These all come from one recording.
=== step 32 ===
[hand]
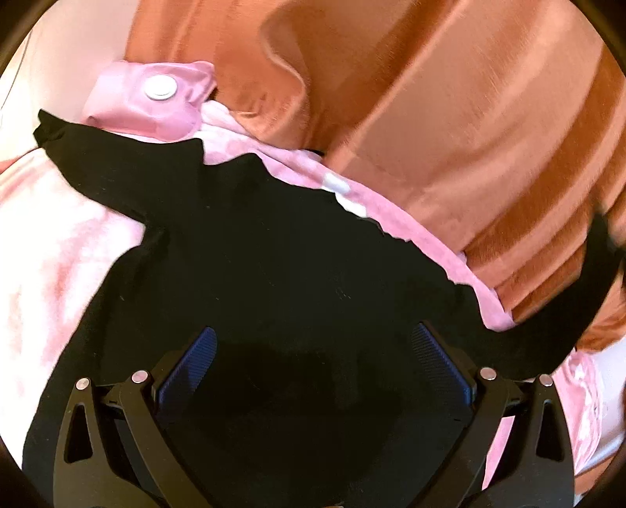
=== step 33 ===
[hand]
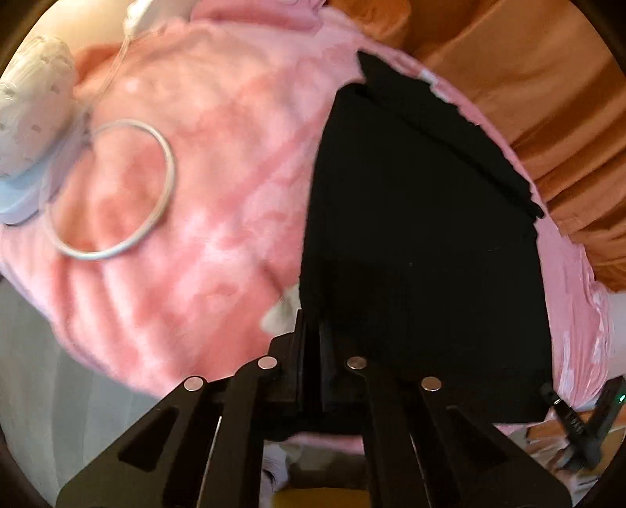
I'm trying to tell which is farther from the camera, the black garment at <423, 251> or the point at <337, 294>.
black garment at <423, 251>
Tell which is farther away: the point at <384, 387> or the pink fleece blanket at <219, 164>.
pink fleece blanket at <219, 164>
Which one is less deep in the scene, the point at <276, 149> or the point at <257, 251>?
point at <257, 251>
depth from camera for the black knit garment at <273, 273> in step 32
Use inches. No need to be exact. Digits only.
9
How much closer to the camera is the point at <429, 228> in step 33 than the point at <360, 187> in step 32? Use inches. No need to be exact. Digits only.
8
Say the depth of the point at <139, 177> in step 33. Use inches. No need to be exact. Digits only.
5
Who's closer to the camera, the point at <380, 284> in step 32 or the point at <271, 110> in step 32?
point at <380, 284> in step 32
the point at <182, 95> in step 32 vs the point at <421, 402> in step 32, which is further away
point at <182, 95> in step 32
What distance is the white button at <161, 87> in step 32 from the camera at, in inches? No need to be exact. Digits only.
10
